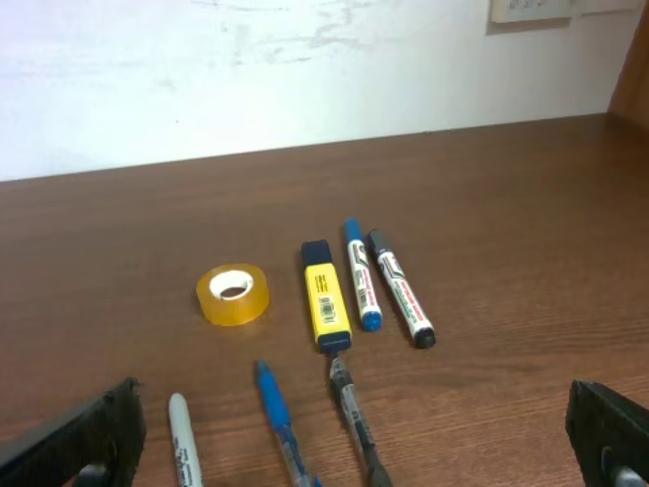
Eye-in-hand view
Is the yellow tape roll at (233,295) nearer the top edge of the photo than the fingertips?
yes
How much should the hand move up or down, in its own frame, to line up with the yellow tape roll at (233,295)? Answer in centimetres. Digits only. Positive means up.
-11.7
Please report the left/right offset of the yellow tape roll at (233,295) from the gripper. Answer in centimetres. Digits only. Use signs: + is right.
-10.5
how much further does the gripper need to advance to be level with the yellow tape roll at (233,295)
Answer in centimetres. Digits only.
23.4
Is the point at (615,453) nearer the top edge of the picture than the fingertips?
no
